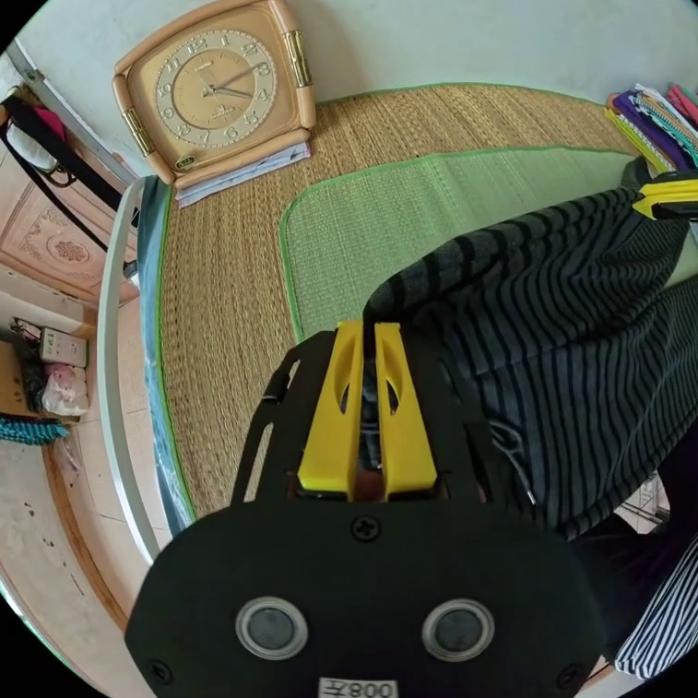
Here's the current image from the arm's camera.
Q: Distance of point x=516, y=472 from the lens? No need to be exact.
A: 28 cm
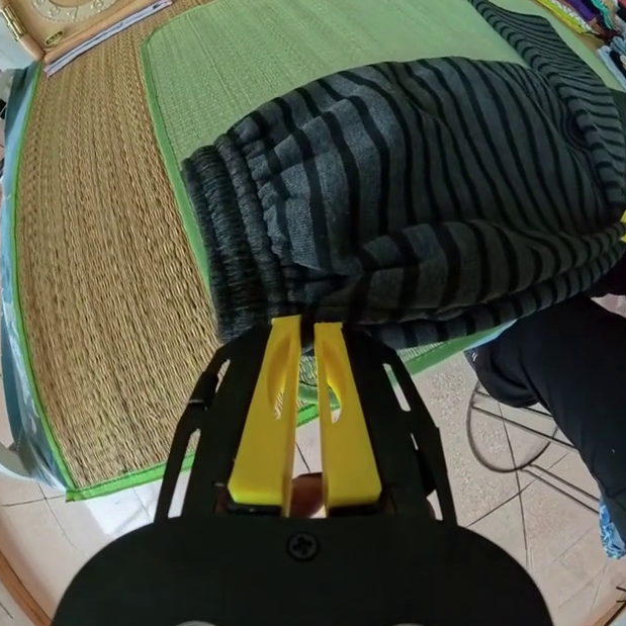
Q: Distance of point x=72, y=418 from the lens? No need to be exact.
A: 24 cm
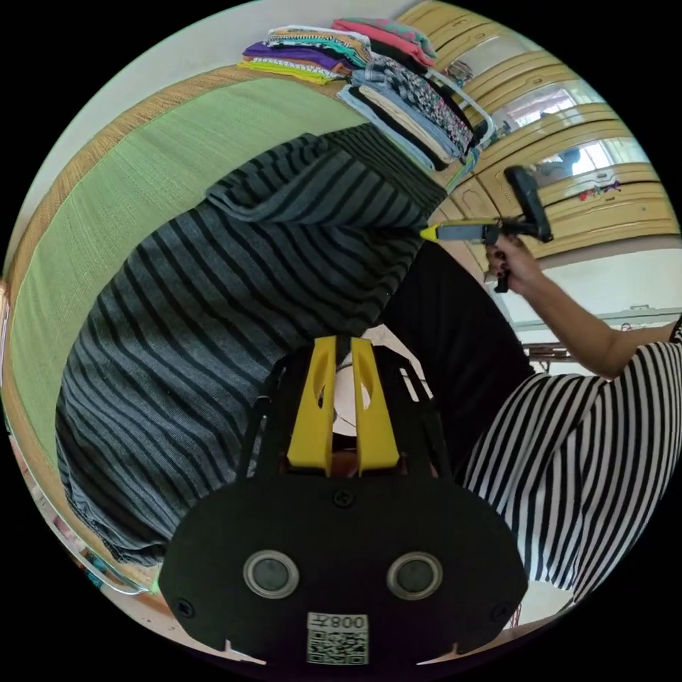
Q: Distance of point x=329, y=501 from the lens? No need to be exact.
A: 5 cm
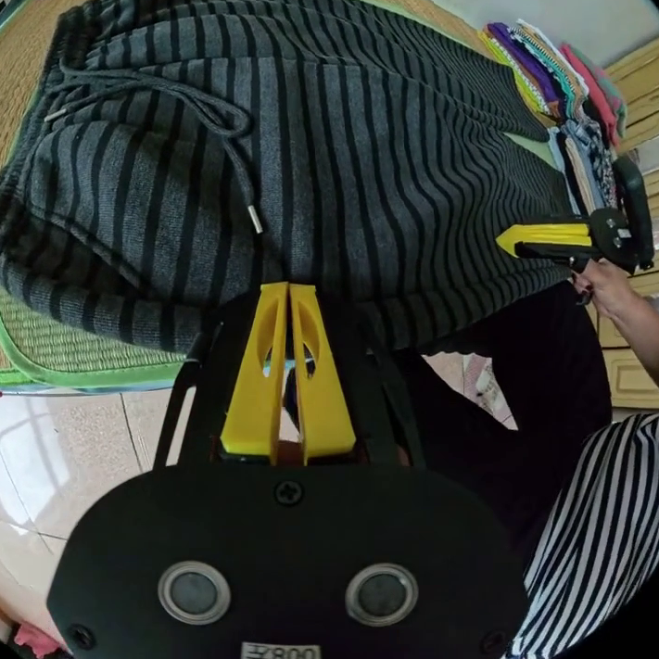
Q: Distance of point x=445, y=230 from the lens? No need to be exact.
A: 25 cm
